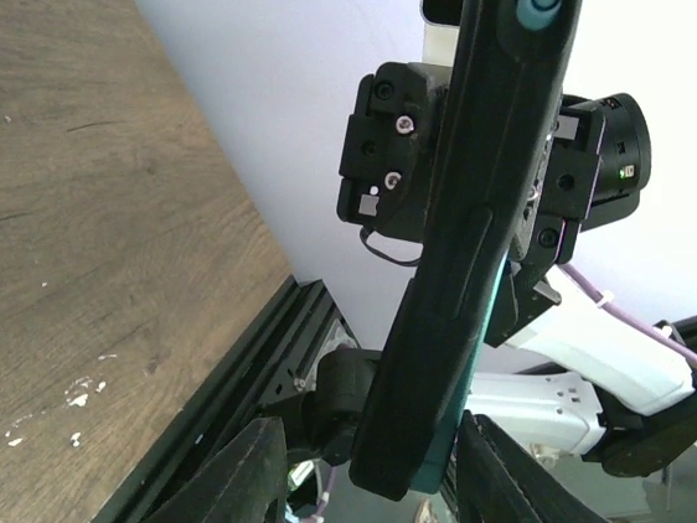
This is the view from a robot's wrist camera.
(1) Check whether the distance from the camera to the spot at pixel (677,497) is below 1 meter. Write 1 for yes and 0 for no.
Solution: 1
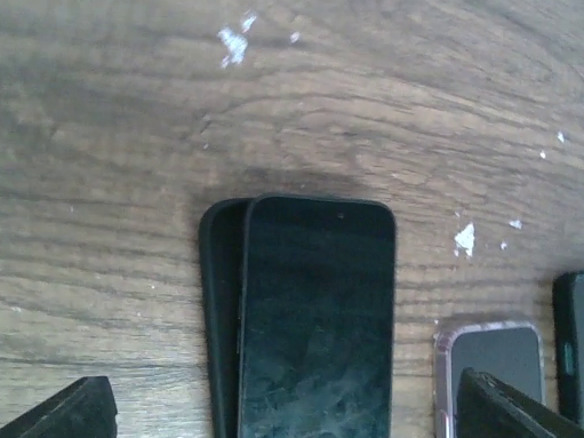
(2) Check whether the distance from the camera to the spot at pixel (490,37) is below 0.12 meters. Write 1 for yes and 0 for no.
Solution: 0
